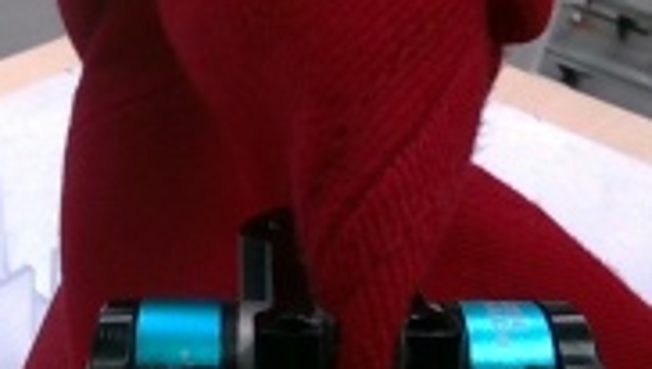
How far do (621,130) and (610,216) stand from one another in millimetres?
155

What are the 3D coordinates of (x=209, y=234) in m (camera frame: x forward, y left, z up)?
(0.137, 0.021, -0.009)

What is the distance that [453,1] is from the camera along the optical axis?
115mm

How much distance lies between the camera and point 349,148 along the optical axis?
9.1 cm

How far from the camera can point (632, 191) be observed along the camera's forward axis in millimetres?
497

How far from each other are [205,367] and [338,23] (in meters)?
0.053

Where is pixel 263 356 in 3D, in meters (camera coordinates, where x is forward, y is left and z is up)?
(0.082, 0.007, -0.018)

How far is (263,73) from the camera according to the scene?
98 mm

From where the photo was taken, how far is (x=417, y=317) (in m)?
0.087

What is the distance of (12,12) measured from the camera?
78.43 inches

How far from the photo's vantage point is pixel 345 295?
8.6cm

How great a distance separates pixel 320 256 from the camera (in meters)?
0.089

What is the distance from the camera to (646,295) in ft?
1.355

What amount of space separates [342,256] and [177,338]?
0.81 inches

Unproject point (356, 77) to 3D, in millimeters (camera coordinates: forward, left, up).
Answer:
(93, -3, 12)

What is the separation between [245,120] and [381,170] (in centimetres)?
2.4
